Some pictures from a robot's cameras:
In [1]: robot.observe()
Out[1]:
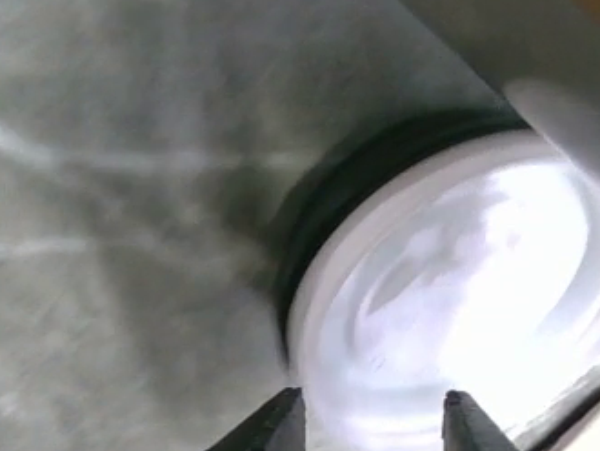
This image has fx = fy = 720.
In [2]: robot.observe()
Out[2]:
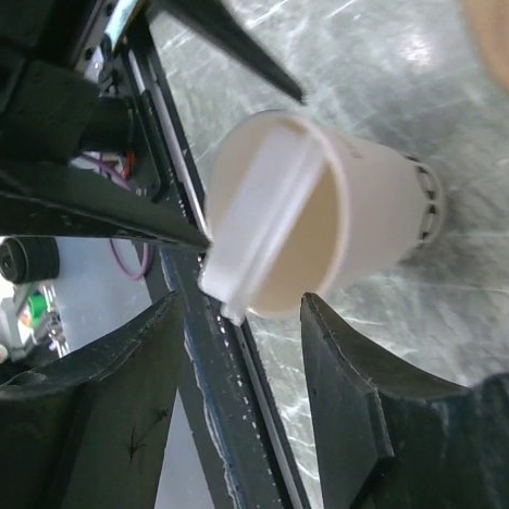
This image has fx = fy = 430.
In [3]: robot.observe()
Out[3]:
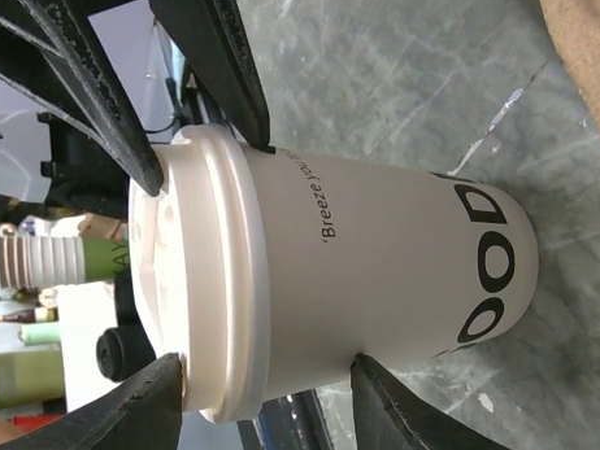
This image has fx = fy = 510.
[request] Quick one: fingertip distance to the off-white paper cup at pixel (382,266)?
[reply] 43 millimeters
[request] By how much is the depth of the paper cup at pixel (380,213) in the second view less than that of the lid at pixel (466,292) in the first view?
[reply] 27 millimeters
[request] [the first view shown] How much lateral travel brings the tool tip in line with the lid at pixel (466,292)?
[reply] 24 millimeters right
